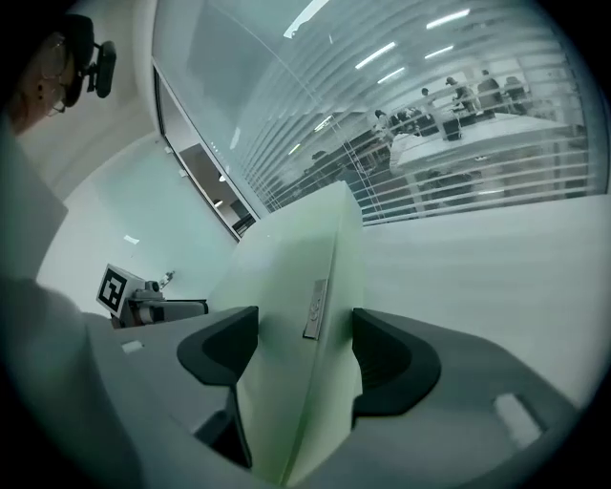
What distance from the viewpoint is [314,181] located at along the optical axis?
38.4 centimetres

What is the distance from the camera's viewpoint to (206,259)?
48.38 inches

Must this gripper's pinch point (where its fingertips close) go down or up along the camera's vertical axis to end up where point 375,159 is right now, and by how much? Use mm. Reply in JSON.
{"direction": "up", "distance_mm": 211}

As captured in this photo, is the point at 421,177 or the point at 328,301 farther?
the point at 421,177

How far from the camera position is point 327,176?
347 millimetres

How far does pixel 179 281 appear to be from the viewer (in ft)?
3.42

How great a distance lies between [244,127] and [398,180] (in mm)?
476

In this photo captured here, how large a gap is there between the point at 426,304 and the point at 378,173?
25.1 centimetres

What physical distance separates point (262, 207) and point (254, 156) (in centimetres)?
24.5

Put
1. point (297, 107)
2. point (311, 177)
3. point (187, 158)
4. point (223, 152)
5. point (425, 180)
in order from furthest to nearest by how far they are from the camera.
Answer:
point (187, 158) > point (223, 152) > point (311, 177) > point (297, 107) > point (425, 180)

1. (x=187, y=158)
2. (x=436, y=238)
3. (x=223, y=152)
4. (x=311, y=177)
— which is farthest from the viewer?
(x=187, y=158)

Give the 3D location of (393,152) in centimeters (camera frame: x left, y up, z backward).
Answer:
(-16.1, 16.1, -22.0)

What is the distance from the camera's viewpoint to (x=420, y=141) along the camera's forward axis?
17.8cm

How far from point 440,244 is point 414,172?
0.14m

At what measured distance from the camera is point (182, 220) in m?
1.12

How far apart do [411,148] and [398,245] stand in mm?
176

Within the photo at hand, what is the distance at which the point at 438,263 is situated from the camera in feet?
0.50

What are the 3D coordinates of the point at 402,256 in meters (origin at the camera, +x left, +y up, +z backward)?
(-0.153, -0.028, -0.206)

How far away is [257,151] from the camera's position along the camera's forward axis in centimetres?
42.6

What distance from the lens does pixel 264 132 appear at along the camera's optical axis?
13.96 inches

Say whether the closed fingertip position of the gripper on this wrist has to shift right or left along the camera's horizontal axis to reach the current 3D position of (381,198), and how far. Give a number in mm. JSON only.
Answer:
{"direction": "right", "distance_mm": 173}

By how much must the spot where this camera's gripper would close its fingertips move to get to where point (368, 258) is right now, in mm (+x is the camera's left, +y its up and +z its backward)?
(-123, 17, -150)

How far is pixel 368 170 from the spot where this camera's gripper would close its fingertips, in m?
0.29

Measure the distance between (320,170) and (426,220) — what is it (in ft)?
0.88

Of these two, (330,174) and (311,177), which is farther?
(311,177)

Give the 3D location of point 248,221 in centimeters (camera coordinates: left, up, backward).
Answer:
(76.5, 23.5, -179.5)

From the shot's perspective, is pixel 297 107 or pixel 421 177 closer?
pixel 421 177
